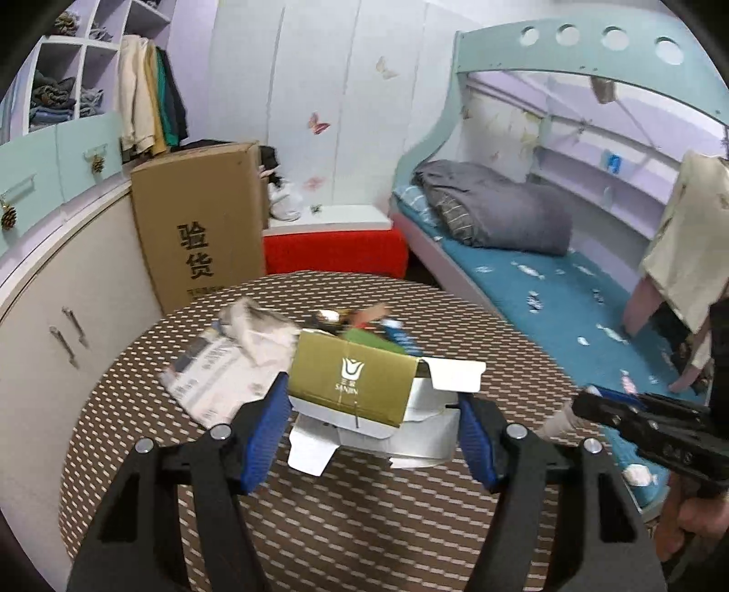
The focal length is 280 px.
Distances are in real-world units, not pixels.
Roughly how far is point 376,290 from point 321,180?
1.37 m

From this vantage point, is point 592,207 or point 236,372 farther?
point 592,207

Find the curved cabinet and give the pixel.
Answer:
[55,292]

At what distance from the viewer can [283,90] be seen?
3.671 ft

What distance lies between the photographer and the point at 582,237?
4.929 feet

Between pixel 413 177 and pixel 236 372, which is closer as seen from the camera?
pixel 236 372

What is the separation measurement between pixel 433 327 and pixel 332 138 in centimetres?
144.5

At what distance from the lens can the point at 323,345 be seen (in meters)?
0.11

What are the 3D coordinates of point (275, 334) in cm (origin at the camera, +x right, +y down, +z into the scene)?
(-9.5, 3.1, 28.1)

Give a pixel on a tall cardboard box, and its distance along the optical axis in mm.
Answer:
(205, 232), 825 mm

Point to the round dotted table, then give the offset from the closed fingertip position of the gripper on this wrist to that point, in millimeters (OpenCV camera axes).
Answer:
(319, 524), offset (-32, 119, 18)

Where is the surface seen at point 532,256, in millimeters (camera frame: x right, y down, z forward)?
(897, -259, 1308)

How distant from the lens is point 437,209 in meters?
1.33

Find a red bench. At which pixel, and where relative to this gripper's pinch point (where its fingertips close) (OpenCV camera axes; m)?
[333, 251], offset (-0.169, -0.306, 1.282)

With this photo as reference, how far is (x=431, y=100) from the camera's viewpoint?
134.1 cm

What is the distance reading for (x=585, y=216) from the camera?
143.3 centimetres

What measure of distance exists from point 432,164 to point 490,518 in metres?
1.73

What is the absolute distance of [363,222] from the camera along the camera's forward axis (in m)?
1.44

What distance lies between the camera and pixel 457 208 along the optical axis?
3.954 ft

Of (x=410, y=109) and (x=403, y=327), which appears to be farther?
(x=410, y=109)

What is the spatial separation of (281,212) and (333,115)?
627 mm

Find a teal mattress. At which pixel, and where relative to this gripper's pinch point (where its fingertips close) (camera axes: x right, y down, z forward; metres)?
(547, 296), offset (0.754, -0.066, 0.860)
